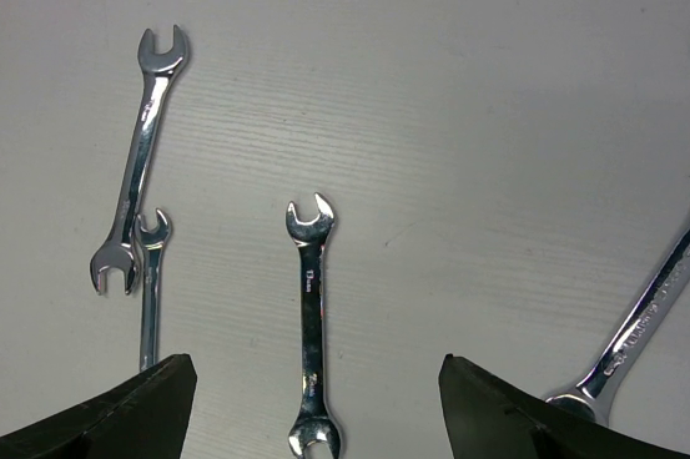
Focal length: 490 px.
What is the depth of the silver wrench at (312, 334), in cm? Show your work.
Real span ≈ 12.9 cm
Opposite edges: (311, 220), (314, 443)
Apparent span = √((314 − 311)² + (443 − 220)²) = 223 px
Distance from the camera = focal length × real span ÷ apparent span = 490 × 12.9 ÷ 223 = 28.3 cm
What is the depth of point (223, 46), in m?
0.29
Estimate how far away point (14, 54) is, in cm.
33.2
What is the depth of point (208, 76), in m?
0.30
